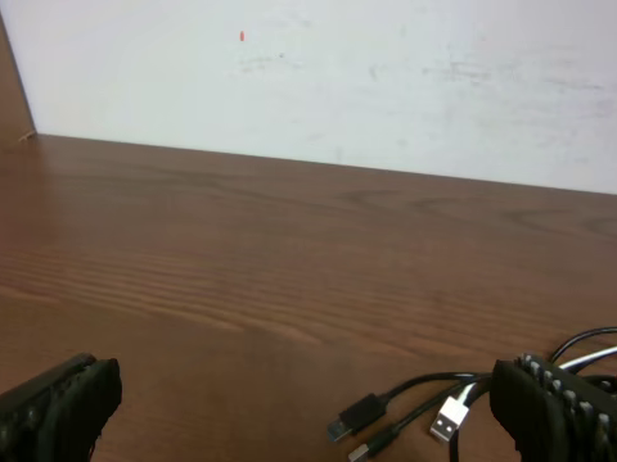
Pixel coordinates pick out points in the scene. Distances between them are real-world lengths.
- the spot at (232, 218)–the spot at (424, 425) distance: 294 mm
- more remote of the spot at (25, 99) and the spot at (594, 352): the spot at (25, 99)
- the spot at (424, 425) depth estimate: 265 mm
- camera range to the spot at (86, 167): 569 mm
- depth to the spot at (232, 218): 470 mm
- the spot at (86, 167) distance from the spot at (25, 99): 188 mm
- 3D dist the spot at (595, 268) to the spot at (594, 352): 130 mm
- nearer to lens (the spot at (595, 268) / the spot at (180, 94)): the spot at (595, 268)
